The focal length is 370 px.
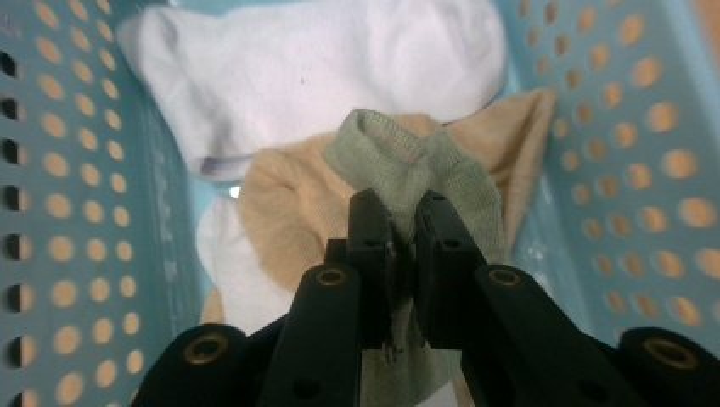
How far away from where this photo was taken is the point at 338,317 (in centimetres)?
6.1

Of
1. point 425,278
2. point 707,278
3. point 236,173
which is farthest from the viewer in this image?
point 236,173

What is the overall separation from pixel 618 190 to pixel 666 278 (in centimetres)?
3.3

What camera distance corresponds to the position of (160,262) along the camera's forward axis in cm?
17.1

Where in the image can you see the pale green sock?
(415, 167)

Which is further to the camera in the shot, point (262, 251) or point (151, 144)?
point (151, 144)

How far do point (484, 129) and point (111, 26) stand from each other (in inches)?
7.21

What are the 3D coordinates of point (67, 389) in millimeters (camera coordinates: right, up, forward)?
(-92, -59, 116)

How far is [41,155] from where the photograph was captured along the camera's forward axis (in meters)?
0.124

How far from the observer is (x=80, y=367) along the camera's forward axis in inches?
4.80

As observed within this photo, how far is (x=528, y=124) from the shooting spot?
0.159 metres

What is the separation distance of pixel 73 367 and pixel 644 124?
0.661 ft

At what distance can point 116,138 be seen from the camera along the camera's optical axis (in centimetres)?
16.3

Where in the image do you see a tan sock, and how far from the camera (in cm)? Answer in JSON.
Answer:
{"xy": [281, 211], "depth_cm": 15.7}

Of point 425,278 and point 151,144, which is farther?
point 151,144

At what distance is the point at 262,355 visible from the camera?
63mm

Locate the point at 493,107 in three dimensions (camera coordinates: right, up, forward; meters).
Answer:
(0.064, 0.046, 0.174)

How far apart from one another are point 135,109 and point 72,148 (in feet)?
0.163

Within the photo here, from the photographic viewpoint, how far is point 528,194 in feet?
0.509
